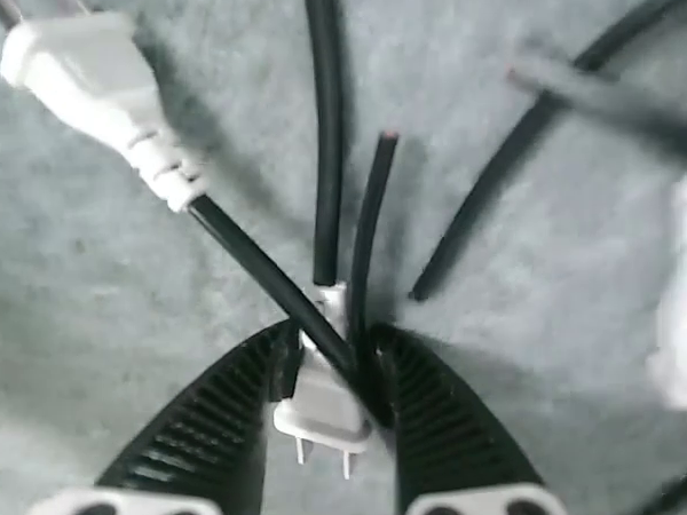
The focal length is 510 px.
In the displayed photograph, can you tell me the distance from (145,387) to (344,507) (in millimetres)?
70

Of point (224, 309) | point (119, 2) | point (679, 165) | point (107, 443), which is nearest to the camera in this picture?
point (679, 165)

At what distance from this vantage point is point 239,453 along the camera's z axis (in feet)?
0.29

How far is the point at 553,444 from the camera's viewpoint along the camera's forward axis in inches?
4.41

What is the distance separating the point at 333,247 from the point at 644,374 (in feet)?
0.21

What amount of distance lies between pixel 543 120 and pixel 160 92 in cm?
7.5

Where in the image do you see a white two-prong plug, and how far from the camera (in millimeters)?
(318, 407), 117 millimeters

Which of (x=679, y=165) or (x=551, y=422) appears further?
(x=551, y=422)

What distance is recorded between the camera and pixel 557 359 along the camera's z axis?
0.334 feet

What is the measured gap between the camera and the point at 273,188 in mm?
108

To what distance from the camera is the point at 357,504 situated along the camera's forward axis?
14.9 centimetres

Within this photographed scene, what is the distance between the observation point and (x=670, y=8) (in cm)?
7.0

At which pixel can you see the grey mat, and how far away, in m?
(123, 278), 0.140 m

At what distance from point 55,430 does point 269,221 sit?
143mm

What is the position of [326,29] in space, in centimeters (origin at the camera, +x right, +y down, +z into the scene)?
(-0.3, -3.9, 8.7)

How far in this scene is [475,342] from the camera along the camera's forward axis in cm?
10.7

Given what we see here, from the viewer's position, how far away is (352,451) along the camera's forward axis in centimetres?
11.9

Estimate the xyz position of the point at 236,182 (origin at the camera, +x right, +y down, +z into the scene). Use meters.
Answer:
(-0.023, -0.016, 0.111)

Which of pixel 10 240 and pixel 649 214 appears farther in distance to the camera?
pixel 10 240
